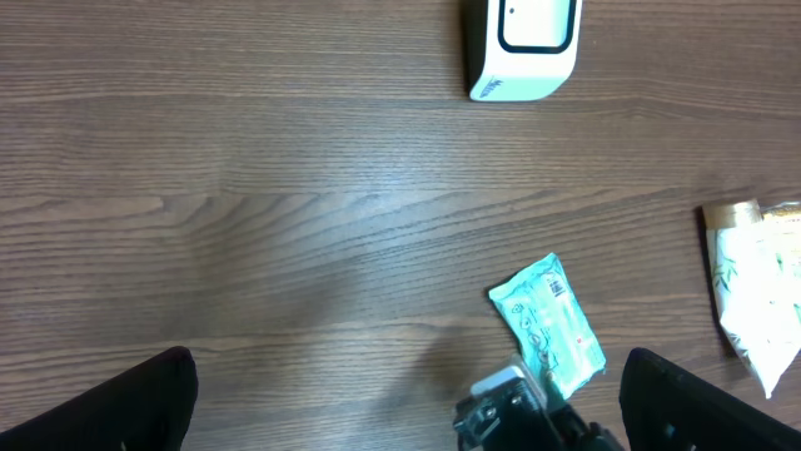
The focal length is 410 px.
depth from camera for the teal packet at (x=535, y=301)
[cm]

40.8 centimetres

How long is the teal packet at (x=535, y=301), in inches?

5.2 inches

